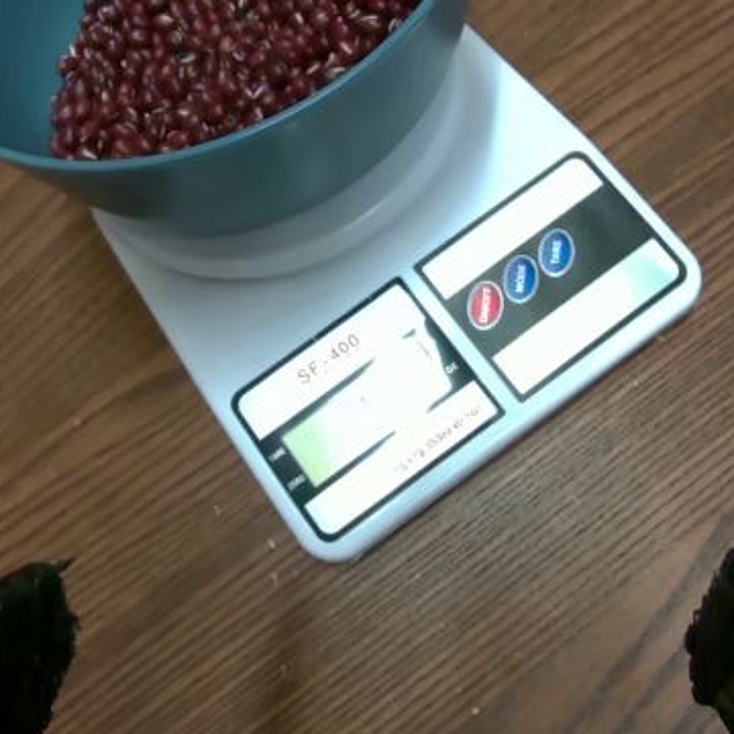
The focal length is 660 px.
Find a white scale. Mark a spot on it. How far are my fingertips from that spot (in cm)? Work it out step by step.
Where the fingertips would meet: at (389, 603), depth ≈ 9.5 cm
White scale: at (386, 327), depth ≈ 21.1 cm
Forward = object depth − fingertip depth = 21.1 − 9.5 = 11.6 cm
Right of the fingertips ≈ -0.2 cm
Down from the fingertips ≈ -4.7 cm
Distance = √(forward² + right² + down²) = √(11.6² + (-0.2)² + (-4.7)²) = 12.5 cm
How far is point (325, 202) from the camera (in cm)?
20.1
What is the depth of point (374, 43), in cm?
20.2
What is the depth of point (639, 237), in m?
0.210
